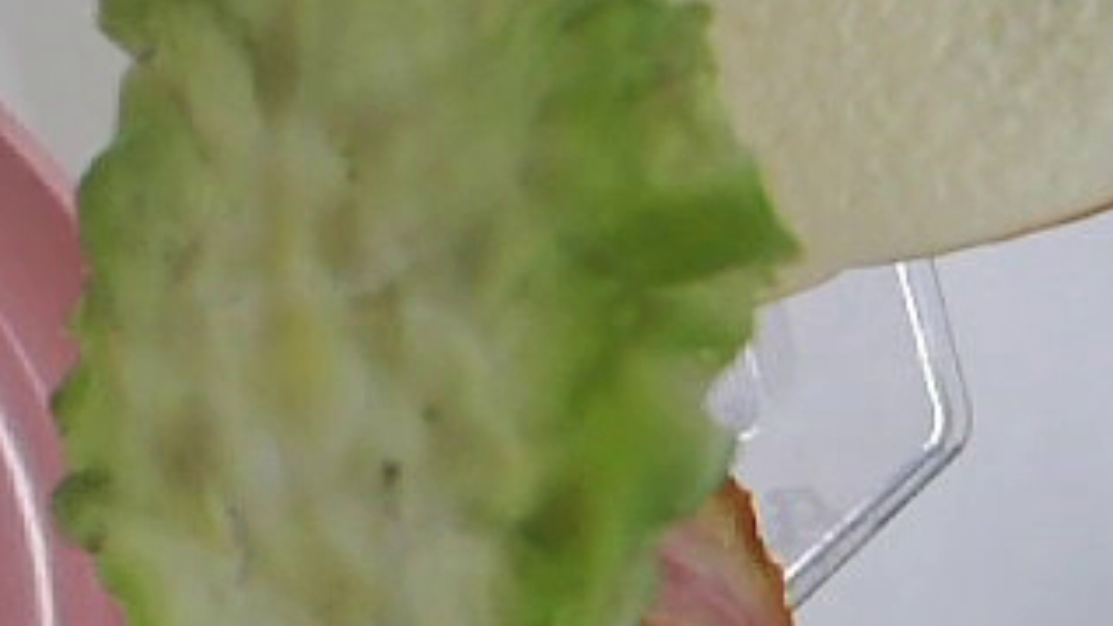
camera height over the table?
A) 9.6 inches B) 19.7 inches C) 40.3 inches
A)
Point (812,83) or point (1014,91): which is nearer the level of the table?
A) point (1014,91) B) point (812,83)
B)
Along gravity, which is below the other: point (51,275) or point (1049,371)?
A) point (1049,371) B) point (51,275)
A)
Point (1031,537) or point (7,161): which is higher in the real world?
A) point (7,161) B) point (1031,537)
A)
